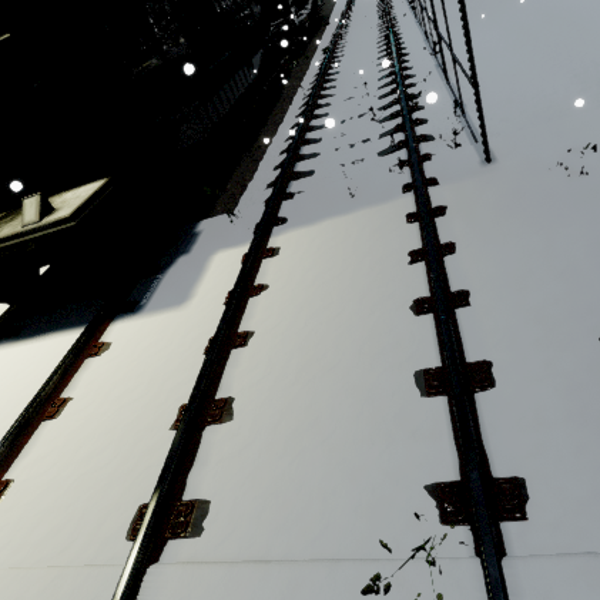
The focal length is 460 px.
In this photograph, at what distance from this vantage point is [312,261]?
5.16 m

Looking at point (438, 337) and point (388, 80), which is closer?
point (438, 337)

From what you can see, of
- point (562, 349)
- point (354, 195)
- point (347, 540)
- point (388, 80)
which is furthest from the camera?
point (388, 80)

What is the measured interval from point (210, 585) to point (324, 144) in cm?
707

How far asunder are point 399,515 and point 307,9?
24.8 meters

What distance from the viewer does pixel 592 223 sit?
3977 mm

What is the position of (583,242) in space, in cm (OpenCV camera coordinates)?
(242, -51, 385)

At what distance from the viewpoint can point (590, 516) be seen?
2437 millimetres

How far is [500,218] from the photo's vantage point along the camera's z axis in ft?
14.8

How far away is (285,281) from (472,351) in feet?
7.35

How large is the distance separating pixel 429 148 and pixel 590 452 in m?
4.87

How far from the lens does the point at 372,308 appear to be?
4191 mm

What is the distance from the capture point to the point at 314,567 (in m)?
2.72

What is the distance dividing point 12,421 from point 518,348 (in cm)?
490

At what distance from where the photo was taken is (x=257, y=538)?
3009 mm

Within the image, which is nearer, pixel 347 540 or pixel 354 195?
pixel 347 540

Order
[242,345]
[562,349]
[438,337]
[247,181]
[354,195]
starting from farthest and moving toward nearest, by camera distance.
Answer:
1. [247,181]
2. [354,195]
3. [242,345]
4. [438,337]
5. [562,349]

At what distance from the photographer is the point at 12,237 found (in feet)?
17.1

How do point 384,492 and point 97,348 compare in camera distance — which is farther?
point 97,348

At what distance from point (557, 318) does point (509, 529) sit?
5.16 feet

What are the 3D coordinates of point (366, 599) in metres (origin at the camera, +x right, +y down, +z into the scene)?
(0.34, 1.49, 2.52)

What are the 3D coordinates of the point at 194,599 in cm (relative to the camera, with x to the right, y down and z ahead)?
(-60, 168, 284)

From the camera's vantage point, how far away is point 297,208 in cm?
638
